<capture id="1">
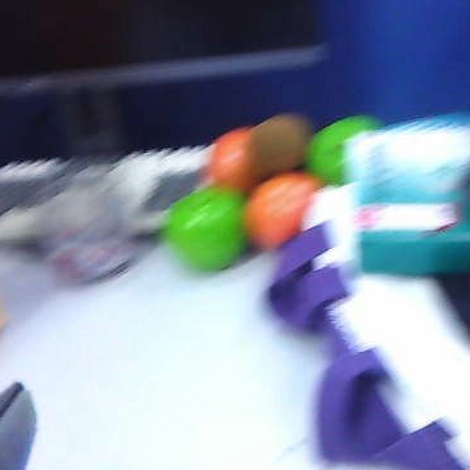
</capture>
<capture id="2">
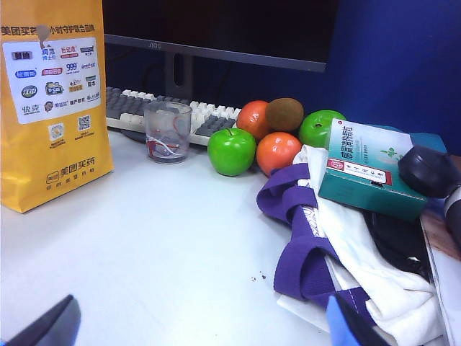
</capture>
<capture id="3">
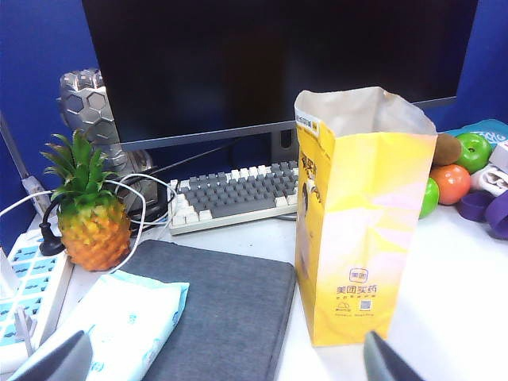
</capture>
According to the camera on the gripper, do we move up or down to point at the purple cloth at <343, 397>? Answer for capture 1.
down
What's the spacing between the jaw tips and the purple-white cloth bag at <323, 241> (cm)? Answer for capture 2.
about 25.1 centimeters
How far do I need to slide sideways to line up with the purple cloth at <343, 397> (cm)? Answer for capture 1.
right: 2.4 centimeters
